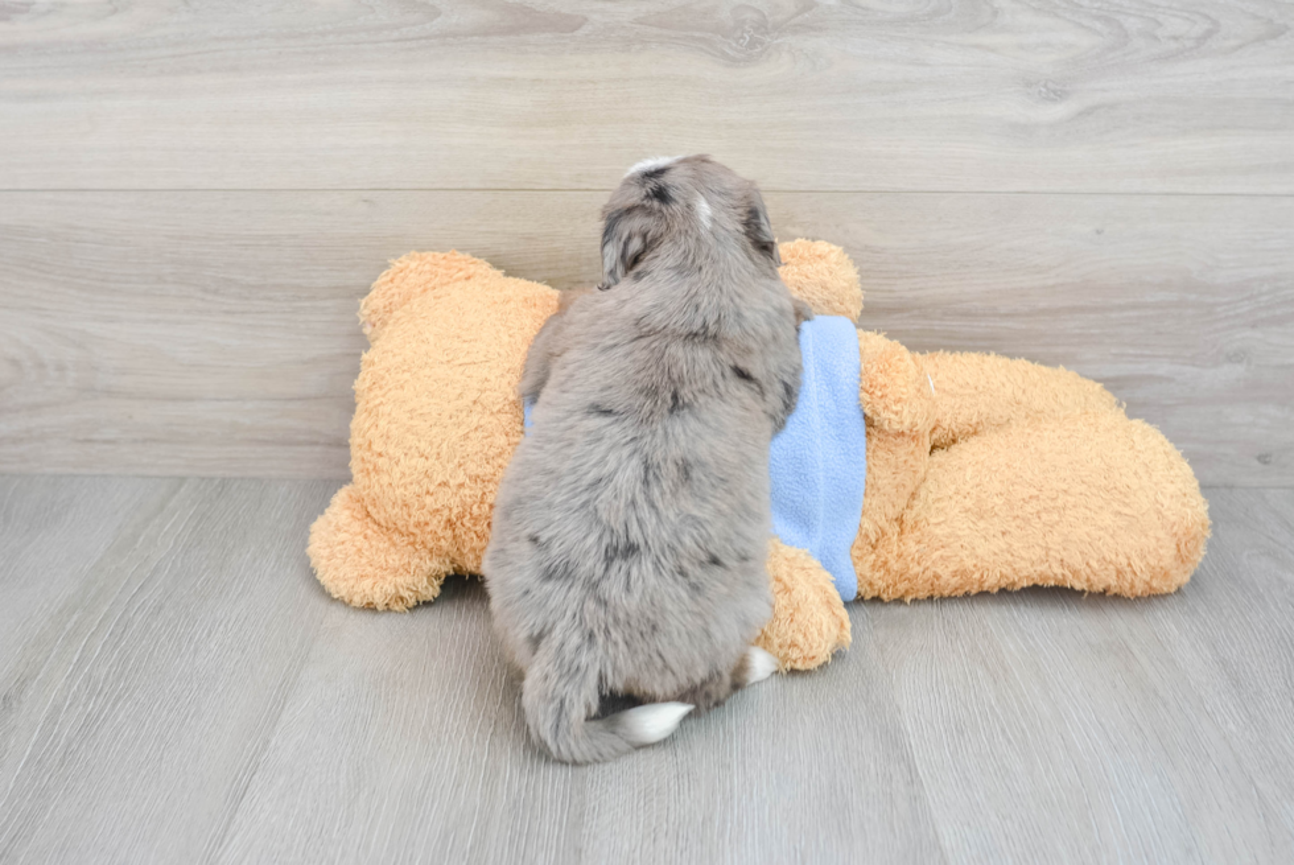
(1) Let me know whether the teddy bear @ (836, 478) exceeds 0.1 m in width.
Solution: yes
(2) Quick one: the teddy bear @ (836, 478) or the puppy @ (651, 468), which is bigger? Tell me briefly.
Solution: Setting the teddy bear @ (836, 478) against the puppy @ (651, 468), the bigger one is the teddy bear.
